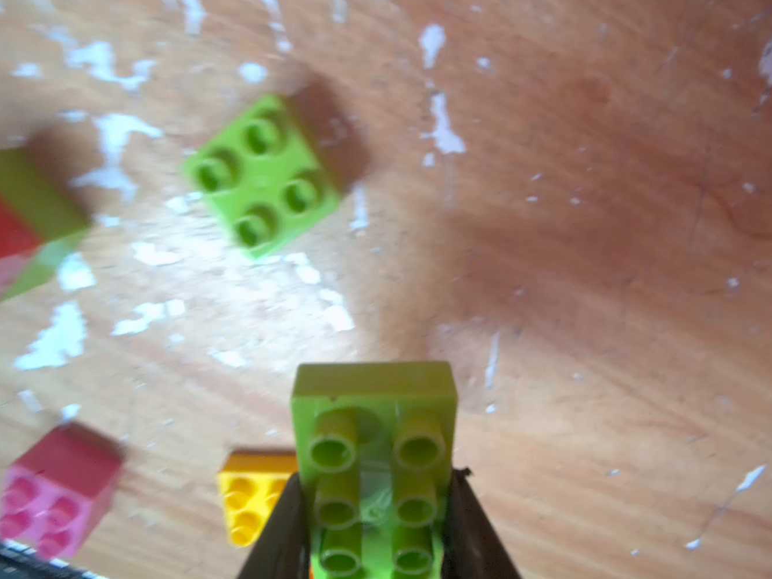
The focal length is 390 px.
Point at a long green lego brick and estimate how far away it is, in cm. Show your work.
Position in the image: (375, 474)
Endpoints: (302, 490), (450, 487)
Size in the image = sqrt((450 - 302)^2 + (490 - 487)^2) = 148 px
Actual size ≈ 3.2 cm
Distance from the camera = focal length * actual size / size in the image = 390 * 3.2 / 148 = 8.4 cm
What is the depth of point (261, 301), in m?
0.14
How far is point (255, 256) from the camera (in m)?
0.11
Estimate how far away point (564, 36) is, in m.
0.10
